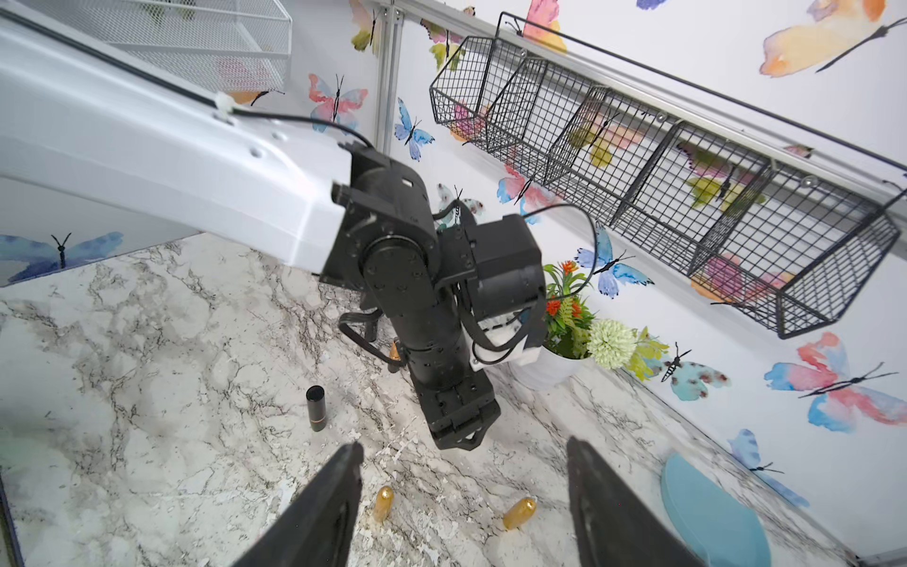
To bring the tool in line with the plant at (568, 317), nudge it right.
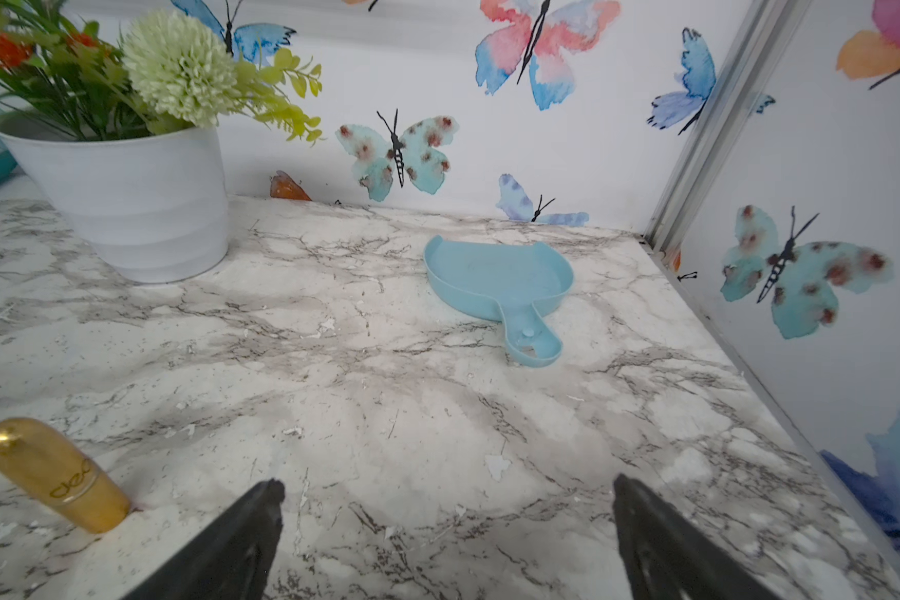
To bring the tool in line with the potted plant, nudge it left.
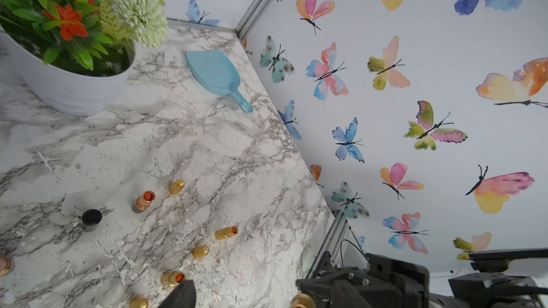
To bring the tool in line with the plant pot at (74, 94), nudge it left.
